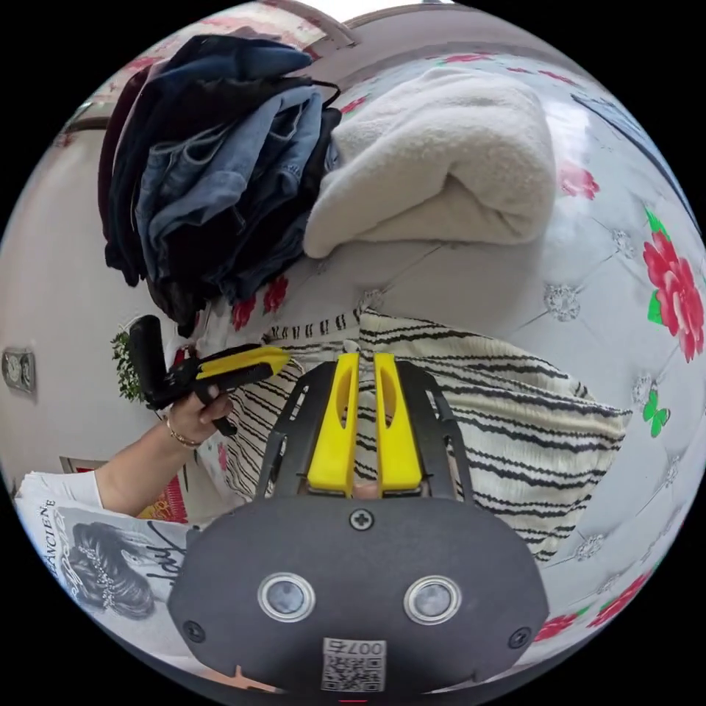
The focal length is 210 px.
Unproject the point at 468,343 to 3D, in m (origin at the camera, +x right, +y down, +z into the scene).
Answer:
(0.104, -0.013, 0.166)

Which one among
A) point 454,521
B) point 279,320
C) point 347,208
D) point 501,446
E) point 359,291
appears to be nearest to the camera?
point 454,521

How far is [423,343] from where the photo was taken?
0.196 m

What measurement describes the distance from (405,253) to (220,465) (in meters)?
0.727

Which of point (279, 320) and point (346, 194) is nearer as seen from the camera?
point (346, 194)

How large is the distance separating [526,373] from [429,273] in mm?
142

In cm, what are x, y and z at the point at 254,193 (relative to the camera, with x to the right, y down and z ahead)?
(-13.0, -21.6, 20.2)

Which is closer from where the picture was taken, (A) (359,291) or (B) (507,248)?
(B) (507,248)

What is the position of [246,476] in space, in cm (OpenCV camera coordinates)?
(-23.4, 26.1, 37.7)

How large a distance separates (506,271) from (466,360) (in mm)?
100

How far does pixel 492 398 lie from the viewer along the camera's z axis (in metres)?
0.145

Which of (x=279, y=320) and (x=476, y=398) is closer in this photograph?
(x=476, y=398)

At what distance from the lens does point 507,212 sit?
0.110m

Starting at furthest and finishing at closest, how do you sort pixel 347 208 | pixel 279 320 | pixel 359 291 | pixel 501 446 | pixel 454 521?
1. pixel 279 320
2. pixel 359 291
3. pixel 347 208
4. pixel 501 446
5. pixel 454 521

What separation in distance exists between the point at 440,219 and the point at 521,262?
0.299 ft

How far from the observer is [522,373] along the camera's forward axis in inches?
5.07

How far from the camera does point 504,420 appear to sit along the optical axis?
0.438 feet

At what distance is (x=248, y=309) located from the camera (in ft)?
1.602

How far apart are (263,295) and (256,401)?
0.246 metres

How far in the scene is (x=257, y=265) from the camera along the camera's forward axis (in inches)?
14.99

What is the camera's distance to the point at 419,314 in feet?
0.669

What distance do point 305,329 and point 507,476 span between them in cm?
31.4

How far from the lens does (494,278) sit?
164 millimetres
